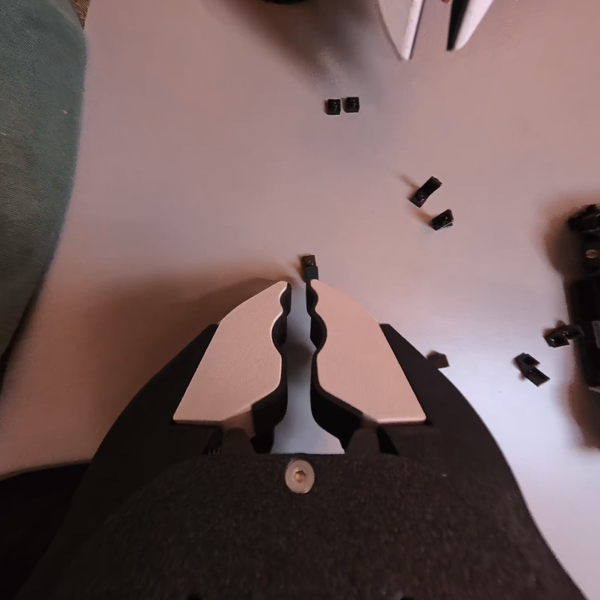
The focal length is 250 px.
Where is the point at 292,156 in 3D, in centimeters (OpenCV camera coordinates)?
(-0.5, -9.2, 16.1)

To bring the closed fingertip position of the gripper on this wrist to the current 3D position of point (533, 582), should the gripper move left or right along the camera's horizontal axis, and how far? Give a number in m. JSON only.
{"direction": "right", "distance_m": 0.035}

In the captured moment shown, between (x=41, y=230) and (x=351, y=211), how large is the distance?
0.18 meters

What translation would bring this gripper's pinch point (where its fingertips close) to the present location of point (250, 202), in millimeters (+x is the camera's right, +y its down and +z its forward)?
(-31, -53, 14)

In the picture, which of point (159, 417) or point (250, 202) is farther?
point (250, 202)

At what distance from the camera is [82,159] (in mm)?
156

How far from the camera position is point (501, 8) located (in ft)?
0.56

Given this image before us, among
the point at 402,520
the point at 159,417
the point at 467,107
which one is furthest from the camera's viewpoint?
the point at 467,107

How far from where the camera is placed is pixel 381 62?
0.17 m

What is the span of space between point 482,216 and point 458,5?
0.10 meters

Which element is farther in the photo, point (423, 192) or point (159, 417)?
point (423, 192)

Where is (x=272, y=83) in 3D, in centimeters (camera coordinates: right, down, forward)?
(-1.8, -14.0, 16.3)

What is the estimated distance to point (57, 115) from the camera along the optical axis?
144mm

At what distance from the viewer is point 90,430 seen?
146 mm

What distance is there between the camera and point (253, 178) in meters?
0.16

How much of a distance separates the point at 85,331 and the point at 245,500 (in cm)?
15.8

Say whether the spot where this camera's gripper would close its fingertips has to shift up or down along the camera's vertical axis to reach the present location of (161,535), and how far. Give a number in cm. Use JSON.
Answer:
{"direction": "down", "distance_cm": 4.8}

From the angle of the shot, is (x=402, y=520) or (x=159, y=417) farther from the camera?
(x=159, y=417)

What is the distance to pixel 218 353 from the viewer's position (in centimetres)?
8.3

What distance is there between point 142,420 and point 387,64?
0.768 ft

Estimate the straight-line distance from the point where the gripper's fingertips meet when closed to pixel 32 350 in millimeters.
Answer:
161

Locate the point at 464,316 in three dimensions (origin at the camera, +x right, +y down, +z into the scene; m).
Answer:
(0.104, 0.011, 0.158)

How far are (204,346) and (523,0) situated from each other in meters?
0.30

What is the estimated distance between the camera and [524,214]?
6.44 inches

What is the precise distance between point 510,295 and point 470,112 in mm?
123

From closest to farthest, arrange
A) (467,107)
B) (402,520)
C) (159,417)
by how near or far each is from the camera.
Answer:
(402,520)
(159,417)
(467,107)

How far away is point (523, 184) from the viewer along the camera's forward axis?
16.5 cm
